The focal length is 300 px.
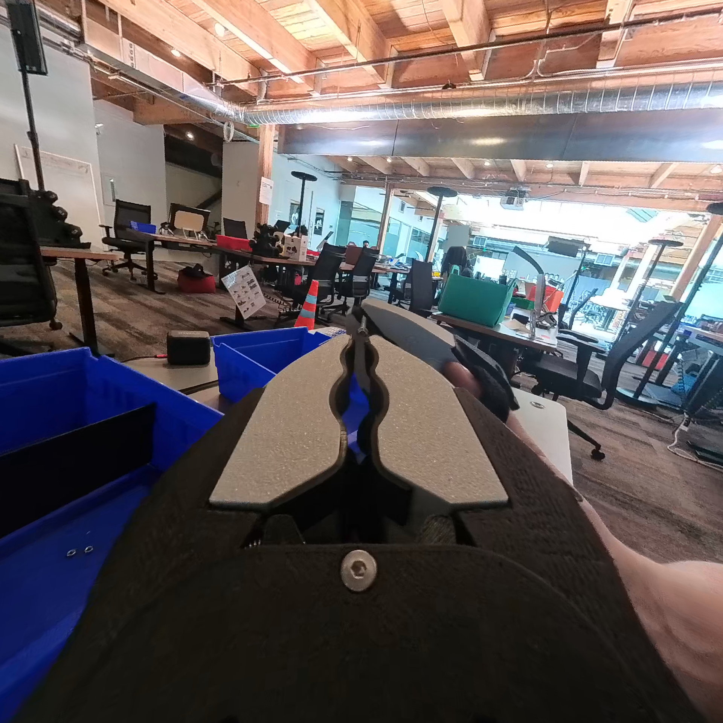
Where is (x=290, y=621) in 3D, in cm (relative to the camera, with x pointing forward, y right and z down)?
(4.4, -1.0, 3.8)

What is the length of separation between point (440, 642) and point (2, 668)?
9.79 inches

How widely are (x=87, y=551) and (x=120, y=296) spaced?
13.768 feet

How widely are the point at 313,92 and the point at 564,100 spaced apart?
350.4 centimetres

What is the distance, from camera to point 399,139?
441.9 centimetres

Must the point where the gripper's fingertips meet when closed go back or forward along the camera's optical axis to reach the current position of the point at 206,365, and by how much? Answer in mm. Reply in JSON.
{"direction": "forward", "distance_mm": 479}

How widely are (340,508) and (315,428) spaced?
0.237 ft

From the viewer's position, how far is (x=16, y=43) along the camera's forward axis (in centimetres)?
169.4

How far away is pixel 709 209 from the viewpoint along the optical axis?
8.719 feet

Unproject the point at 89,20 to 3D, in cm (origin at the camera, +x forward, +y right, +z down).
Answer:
(347.2, -311.4, -390.3)

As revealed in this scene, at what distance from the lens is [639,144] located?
3178mm

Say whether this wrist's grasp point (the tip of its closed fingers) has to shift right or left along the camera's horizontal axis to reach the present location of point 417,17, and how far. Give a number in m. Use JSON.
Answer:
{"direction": "right", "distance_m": 0.604}

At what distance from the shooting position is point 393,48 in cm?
386.6

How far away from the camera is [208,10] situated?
3.263 m

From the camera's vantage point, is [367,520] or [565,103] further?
[565,103]

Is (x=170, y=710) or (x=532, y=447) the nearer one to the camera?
(x=170, y=710)

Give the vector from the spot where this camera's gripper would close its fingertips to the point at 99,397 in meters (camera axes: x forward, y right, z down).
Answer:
(0.230, -0.321, 0.053)

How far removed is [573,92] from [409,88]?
188.4 cm

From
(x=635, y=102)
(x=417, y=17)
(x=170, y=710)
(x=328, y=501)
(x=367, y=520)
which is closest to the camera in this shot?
(x=170, y=710)

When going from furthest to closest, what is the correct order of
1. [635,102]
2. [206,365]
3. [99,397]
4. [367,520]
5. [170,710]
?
1. [635,102]
2. [206,365]
3. [99,397]
4. [367,520]
5. [170,710]

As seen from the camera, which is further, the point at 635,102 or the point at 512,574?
the point at 635,102

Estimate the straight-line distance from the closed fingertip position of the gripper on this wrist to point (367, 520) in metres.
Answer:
0.082

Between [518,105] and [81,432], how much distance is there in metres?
4.384

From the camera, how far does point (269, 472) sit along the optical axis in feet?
0.229

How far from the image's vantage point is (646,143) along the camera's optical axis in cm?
315.4

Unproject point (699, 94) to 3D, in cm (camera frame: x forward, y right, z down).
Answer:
(247.0, 275.6, -217.3)

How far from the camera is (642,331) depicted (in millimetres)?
1692
